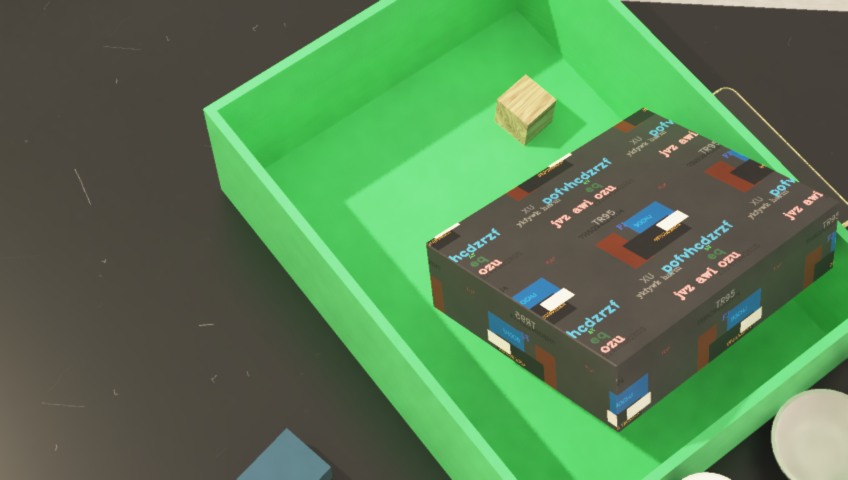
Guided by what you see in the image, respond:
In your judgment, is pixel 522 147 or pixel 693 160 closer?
pixel 693 160

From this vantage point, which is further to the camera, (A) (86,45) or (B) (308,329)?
(A) (86,45)

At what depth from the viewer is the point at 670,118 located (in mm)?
1086

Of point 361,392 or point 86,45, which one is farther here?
point 86,45

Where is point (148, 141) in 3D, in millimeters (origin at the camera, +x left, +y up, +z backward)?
(220, 79, -1140)

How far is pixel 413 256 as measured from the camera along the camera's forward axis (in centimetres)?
109.6

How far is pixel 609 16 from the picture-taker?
107.5 cm

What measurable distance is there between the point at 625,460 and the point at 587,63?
0.32 metres

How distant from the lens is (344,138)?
1.14 metres

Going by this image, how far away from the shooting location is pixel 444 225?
1.11m

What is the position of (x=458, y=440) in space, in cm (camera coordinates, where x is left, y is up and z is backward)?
(-2.3, -13.2, -93.9)

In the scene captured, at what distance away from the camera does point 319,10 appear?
1.20m

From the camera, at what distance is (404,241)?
1102 millimetres

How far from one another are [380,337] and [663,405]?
9.06 inches

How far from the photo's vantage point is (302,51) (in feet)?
3.40

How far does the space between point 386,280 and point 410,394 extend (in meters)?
0.13

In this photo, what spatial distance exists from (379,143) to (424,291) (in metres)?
0.13
